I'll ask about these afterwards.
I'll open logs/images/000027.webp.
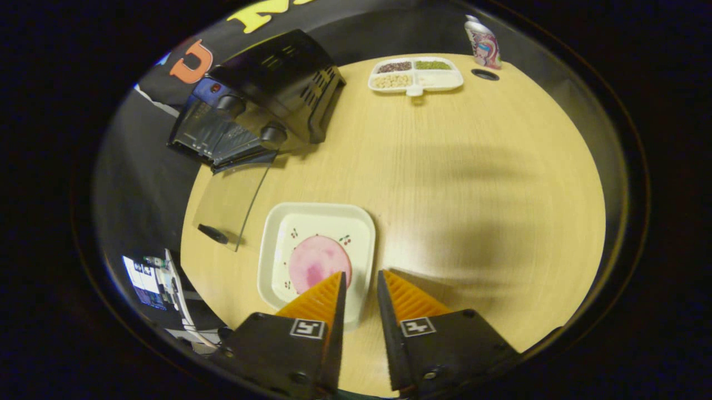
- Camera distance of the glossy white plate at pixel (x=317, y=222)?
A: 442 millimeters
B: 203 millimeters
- B
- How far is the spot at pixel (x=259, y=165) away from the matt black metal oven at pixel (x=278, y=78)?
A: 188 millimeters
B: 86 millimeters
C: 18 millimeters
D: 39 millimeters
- A
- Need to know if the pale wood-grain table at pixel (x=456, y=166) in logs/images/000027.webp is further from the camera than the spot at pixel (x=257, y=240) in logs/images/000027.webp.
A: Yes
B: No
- B
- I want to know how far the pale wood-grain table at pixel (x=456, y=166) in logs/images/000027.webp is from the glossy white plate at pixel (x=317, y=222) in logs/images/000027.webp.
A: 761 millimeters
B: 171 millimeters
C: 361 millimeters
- B
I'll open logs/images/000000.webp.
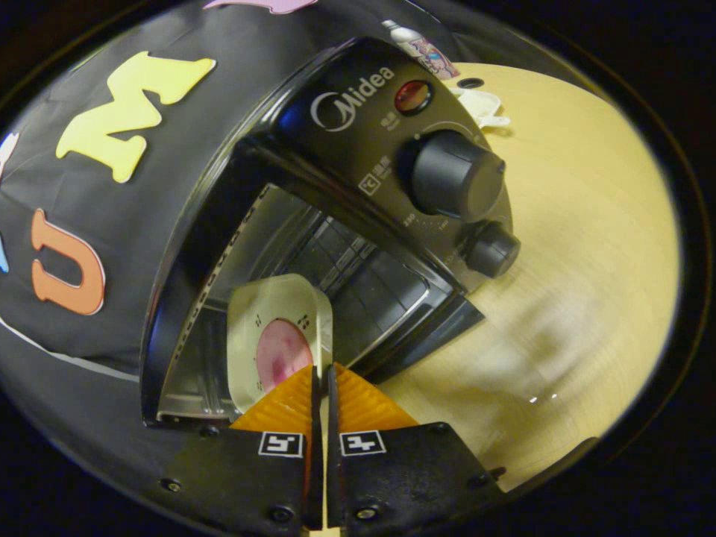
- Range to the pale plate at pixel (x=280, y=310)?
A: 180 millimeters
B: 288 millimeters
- A
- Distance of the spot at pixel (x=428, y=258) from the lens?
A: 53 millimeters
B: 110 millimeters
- B
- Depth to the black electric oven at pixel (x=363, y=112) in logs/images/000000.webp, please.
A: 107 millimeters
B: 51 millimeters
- B
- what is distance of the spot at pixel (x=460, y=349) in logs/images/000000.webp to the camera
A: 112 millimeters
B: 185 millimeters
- B
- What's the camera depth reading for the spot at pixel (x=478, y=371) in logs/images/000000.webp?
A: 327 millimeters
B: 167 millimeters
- B
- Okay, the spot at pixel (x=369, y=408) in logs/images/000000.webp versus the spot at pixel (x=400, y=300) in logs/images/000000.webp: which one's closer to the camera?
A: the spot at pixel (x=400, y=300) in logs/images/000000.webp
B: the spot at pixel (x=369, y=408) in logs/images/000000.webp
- B
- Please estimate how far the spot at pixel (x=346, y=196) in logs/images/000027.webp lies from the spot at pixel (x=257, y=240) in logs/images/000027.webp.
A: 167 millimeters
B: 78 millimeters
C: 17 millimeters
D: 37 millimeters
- A
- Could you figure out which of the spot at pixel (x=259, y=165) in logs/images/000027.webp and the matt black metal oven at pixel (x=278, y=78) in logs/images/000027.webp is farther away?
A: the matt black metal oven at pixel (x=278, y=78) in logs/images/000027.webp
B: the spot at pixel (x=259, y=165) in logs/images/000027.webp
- B
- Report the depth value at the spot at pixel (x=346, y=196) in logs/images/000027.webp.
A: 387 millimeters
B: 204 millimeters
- B
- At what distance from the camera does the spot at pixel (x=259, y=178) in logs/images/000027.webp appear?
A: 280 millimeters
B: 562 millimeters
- A
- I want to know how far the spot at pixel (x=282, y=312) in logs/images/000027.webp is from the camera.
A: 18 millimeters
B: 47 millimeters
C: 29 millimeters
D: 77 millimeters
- D
